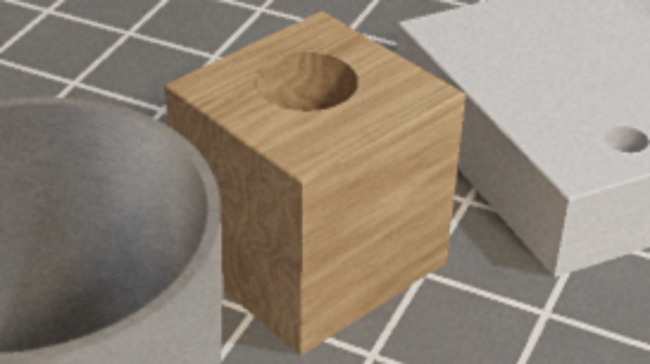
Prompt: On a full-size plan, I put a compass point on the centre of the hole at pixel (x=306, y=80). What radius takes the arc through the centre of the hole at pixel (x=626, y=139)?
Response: 10.0 centimeters

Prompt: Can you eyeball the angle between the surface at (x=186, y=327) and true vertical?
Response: 1°

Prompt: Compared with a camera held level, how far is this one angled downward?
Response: 39°

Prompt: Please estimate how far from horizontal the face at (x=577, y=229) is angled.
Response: 90°

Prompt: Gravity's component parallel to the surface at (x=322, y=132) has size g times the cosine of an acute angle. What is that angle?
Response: 90°

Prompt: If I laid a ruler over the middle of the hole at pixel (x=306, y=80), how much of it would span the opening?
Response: 3.0 centimeters

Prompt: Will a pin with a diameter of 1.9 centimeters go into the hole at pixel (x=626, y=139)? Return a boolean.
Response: False

